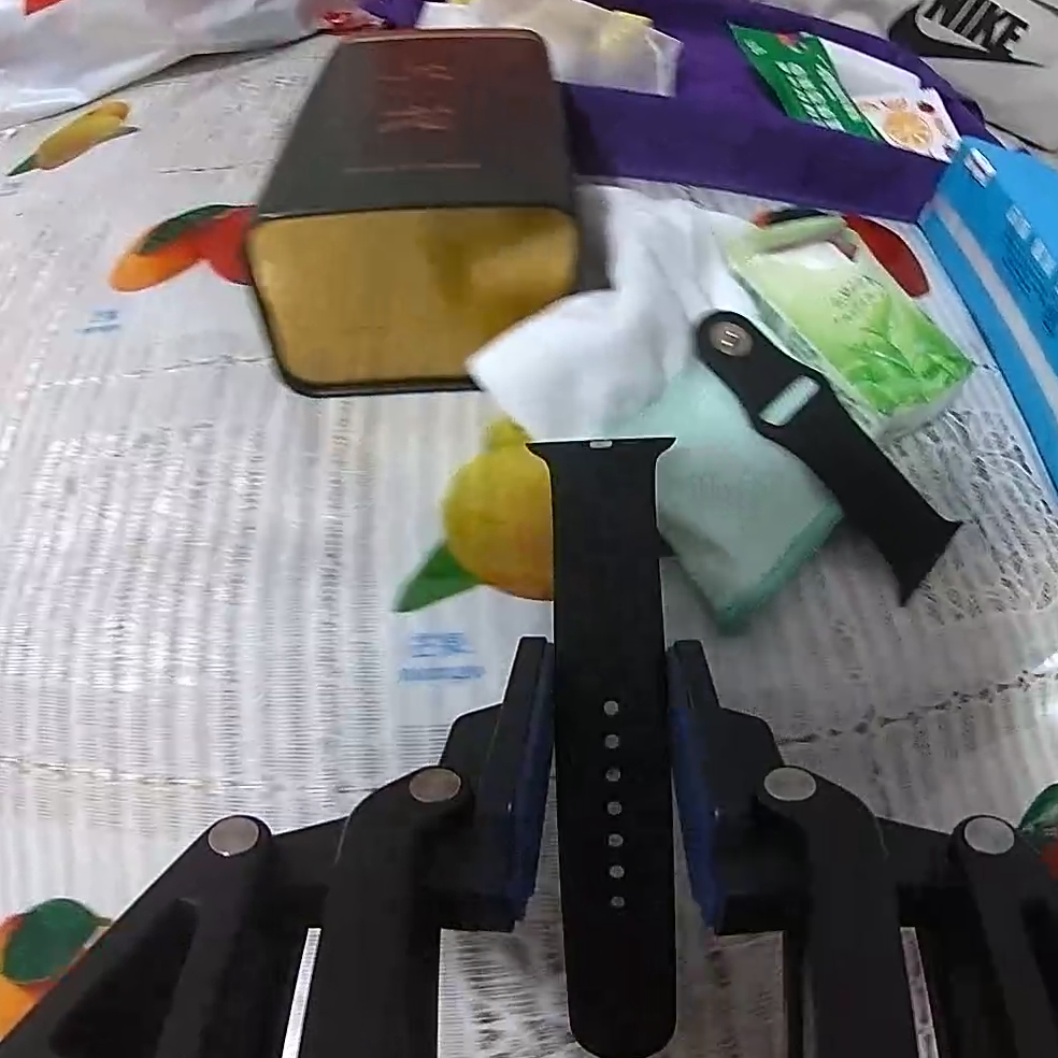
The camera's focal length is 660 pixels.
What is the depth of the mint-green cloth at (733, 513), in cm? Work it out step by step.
Actual size: about 5.3 cm
Edge pixels: (642, 411), (789, 576)
Apparent size = sqrt((789 - 642)^2 + (576 - 411)^2) = 221 px
Depth = focal length * actual size / apparent size = 660 * 5.3 / 221 = 15.8 cm
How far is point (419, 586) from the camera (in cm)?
14.6
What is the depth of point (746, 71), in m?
0.33
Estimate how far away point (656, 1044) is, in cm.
9.1
